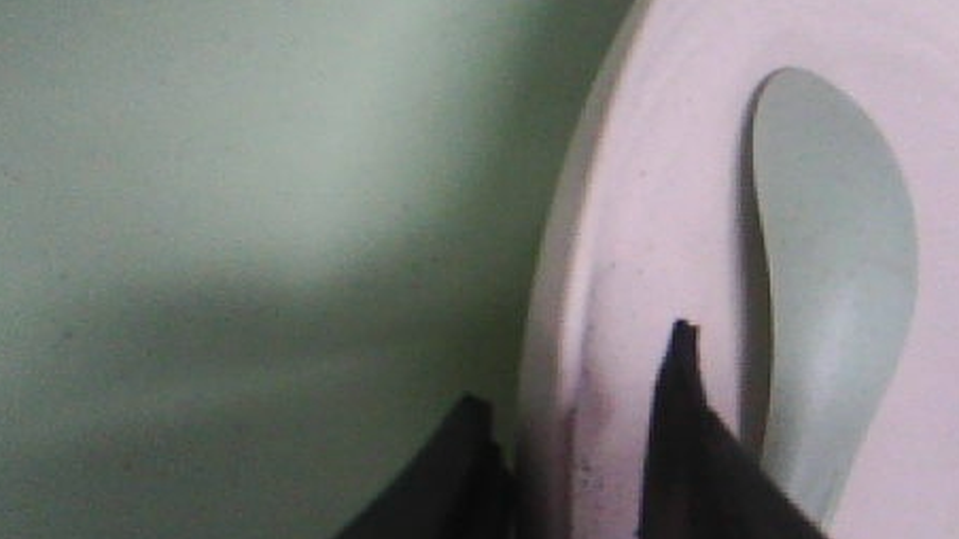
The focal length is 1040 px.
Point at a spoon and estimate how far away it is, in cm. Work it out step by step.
Location: (837, 213)
Edges: (830, 86), (844, 485)
Span in the image = sqrt((844 - 830)^2 + (485 - 86)^2) = 399 px
Physical span: about 7.1 cm
Distance = focal length * physical span / span in the image = 1040 * 7.1 / 399 = 18.5 cm
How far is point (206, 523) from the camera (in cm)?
13.2
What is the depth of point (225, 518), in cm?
13.4
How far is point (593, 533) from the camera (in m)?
0.15
